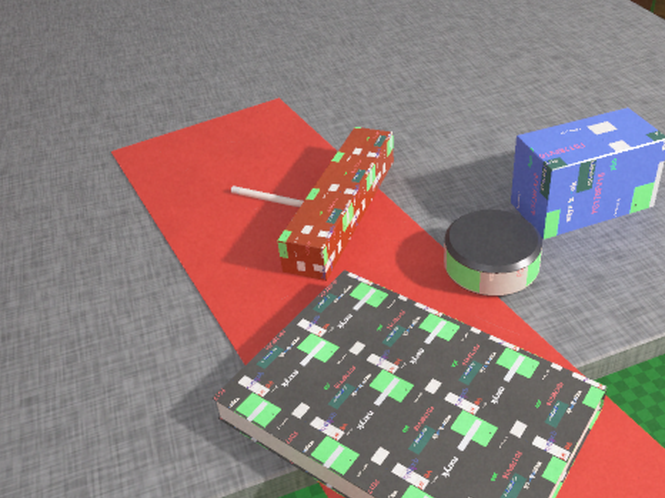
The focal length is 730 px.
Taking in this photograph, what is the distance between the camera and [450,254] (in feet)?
2.05

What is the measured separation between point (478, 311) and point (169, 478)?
0.27 m

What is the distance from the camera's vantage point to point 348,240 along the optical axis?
2.277 feet

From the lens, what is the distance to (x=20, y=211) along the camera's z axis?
0.78 metres

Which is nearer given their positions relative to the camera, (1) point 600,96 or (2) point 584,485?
(2) point 584,485

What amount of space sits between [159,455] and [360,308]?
0.18 meters

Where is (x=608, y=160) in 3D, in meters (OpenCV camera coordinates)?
(0.250, -0.080, 0.640)

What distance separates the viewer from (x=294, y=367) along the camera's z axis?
554 mm

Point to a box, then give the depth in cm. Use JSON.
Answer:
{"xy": [336, 204], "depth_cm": 67.6}

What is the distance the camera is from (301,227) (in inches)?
25.79

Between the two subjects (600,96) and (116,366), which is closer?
(116,366)

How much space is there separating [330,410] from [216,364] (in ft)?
0.39

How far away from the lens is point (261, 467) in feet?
1.72

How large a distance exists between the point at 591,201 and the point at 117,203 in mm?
475

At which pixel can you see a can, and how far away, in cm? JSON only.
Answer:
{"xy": [493, 253], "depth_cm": 61.4}

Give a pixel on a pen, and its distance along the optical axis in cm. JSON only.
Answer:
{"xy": [266, 196], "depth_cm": 75.0}

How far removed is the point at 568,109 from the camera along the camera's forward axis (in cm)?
85.2

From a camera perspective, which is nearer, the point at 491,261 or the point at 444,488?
the point at 444,488

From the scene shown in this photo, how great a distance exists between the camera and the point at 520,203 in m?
0.70

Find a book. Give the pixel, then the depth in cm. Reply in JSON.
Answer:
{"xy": [418, 421], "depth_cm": 50.8}

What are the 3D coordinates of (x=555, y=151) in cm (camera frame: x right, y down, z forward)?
(20.3, -8.8, 64.5)
